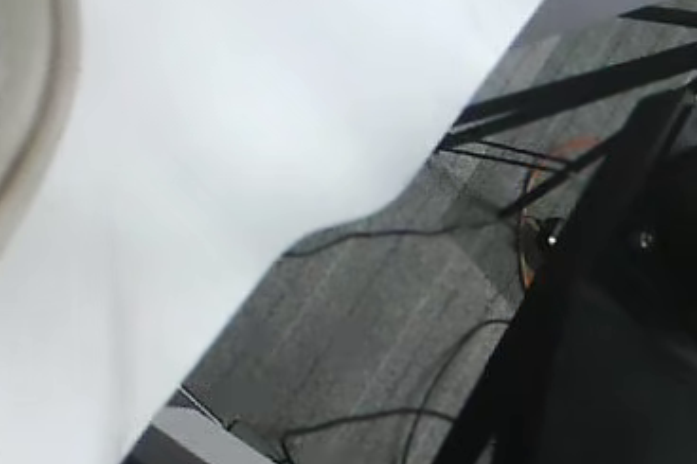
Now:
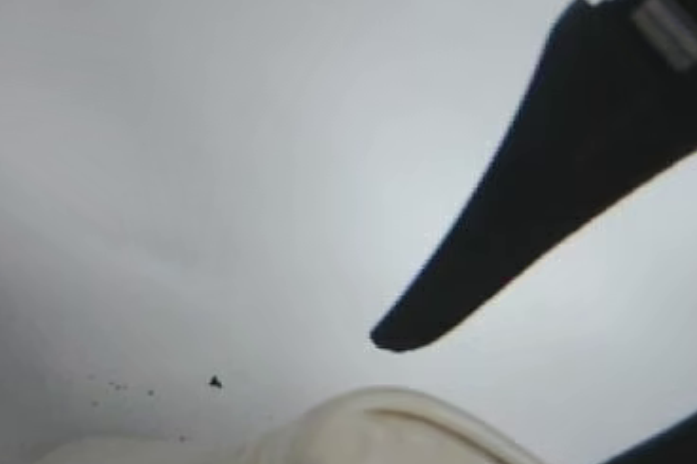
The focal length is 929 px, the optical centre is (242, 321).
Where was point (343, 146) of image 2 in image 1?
out of view
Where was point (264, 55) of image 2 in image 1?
out of view
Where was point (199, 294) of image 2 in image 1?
out of view
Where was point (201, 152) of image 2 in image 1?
out of view
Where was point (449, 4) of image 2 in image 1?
out of view
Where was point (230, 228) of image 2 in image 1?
out of view
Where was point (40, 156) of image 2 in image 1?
out of view
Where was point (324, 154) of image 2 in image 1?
out of view
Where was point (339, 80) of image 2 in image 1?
out of view
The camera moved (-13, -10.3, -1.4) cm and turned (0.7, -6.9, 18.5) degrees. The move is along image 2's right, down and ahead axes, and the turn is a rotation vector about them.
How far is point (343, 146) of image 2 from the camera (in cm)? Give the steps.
Match in image 1: out of view, so can't triangulate
Depth by eye ~ 30.4 cm
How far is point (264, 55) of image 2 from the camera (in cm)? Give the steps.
Match in image 1: out of view, so can't triangulate
Depth by eye ~ 29.7 cm
